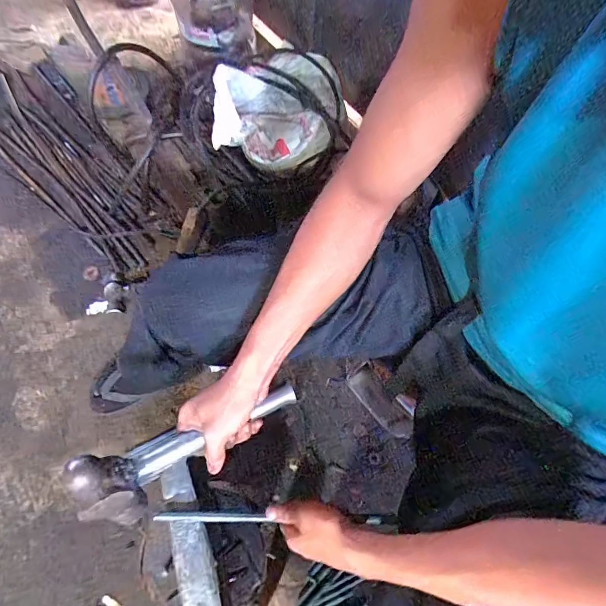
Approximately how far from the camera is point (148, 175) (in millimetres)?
990

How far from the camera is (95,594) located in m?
0.736

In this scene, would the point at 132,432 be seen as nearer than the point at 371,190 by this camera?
No

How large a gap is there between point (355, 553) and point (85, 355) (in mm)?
799

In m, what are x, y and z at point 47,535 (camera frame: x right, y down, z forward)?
(-0.524, 0.477, 0.776)

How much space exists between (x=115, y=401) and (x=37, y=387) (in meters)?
0.209

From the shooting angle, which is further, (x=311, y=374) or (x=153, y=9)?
(x=153, y=9)

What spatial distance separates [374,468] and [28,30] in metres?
1.871

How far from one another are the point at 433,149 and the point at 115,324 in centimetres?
87.7

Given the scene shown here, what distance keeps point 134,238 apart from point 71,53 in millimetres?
756

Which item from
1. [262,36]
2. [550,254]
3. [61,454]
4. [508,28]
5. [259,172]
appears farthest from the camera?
[262,36]

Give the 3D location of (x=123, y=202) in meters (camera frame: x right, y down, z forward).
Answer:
(-0.495, -0.278, 1.041)

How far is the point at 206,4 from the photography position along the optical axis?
109.3 cm

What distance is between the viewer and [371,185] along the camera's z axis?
345mm

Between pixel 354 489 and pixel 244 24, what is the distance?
131.7cm

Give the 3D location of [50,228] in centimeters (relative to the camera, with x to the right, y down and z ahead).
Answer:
(-69.9, -20.8, 104.7)

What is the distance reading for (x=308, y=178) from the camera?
1.020 meters

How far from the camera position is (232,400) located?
15.64 inches

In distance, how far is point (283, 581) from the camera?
1.989ft

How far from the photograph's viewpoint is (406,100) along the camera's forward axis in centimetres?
29.0

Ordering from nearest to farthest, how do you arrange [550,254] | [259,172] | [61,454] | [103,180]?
[550,254], [61,454], [259,172], [103,180]

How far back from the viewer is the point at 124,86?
0.963 metres

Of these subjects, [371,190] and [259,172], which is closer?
[371,190]
